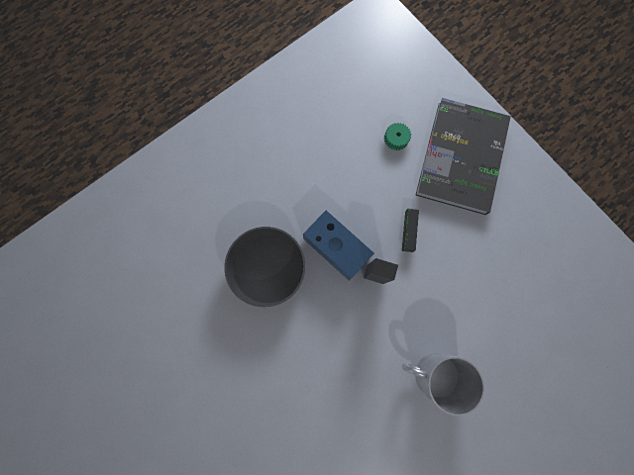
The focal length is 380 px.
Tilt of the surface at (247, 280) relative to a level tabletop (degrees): 0
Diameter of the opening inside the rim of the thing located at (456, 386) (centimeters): 7.3
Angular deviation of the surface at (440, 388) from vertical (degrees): 90
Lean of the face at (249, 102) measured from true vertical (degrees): 90
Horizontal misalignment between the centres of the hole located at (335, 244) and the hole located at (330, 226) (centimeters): 3.0
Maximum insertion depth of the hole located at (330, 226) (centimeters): 2.4
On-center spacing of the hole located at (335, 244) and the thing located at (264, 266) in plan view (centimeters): 11.6
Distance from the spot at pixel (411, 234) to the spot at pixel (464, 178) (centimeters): 13.6
